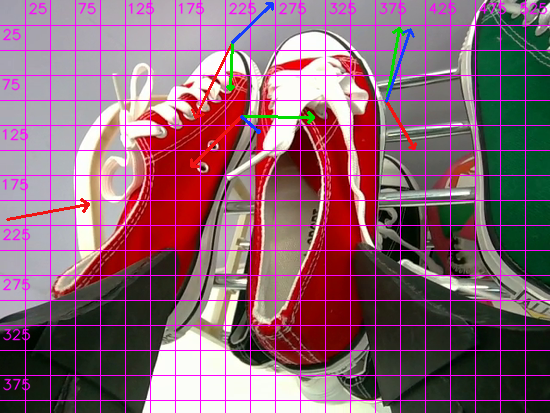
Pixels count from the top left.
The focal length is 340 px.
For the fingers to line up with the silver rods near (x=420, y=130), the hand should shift 108 mm to the right.
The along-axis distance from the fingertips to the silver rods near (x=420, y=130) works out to 116 mm.
